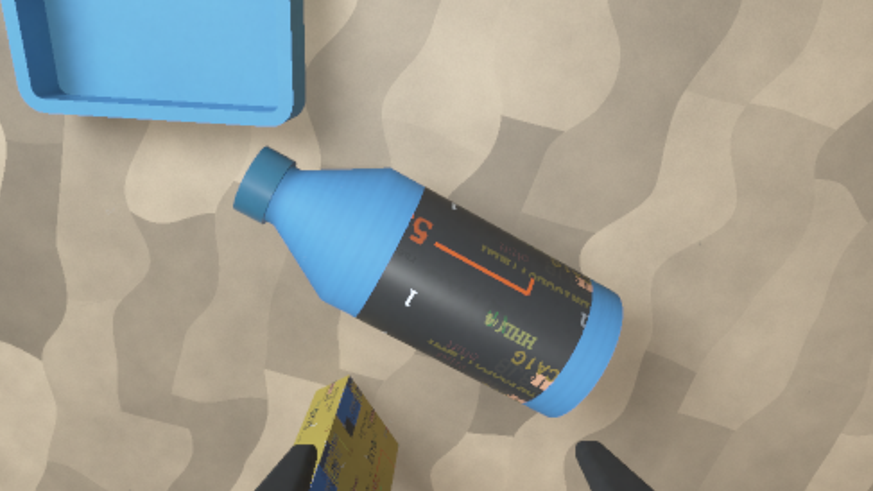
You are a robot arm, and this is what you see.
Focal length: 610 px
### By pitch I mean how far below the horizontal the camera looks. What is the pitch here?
71°

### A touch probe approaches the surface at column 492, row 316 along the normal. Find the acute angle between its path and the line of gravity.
15°

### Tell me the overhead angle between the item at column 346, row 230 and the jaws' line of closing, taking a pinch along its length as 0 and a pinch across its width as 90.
29°

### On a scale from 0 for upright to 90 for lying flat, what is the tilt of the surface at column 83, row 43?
90°

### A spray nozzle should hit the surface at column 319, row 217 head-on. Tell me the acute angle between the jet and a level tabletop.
55°

